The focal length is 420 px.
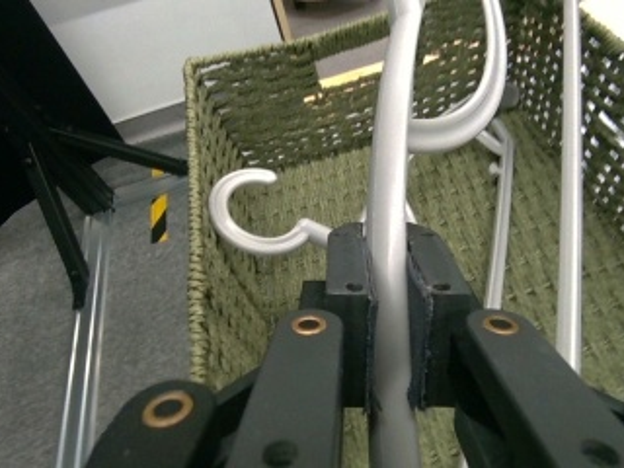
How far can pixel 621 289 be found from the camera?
255mm

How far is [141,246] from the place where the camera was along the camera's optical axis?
1.196m

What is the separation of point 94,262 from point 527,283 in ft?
3.872

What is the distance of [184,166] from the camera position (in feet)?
4.204

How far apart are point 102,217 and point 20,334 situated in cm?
37.7

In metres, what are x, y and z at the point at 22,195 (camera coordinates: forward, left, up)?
(1.186, 0.780, 0.103)

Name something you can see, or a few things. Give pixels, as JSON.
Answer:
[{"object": "grey hanger", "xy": [389, 223]}]

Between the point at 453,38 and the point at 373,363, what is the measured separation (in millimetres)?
318

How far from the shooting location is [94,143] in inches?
45.99

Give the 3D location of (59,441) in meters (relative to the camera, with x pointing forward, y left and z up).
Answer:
(0.920, 0.531, -0.439)

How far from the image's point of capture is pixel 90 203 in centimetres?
124.5

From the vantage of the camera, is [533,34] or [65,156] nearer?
[533,34]

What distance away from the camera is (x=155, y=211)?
126.6 cm

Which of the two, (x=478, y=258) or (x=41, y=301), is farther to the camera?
(x=41, y=301)

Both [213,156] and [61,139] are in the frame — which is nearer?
[213,156]

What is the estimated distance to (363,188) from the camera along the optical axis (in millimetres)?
350

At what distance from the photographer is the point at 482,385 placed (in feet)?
0.214

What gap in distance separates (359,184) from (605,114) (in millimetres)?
179
